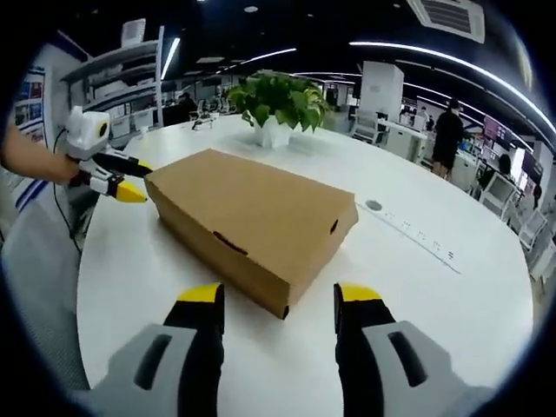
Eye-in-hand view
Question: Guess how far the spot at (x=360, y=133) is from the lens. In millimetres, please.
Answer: Looks like 2864 mm.

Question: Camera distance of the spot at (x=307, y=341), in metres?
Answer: About 0.150 m.

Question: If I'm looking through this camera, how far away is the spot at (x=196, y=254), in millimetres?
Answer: The depth is 238 mm.

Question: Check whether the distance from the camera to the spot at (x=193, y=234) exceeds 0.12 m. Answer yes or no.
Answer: yes

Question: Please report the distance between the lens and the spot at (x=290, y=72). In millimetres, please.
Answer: Looks like 5283 mm.

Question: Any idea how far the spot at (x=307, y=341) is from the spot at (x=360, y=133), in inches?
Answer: My estimate is 133.1 in.

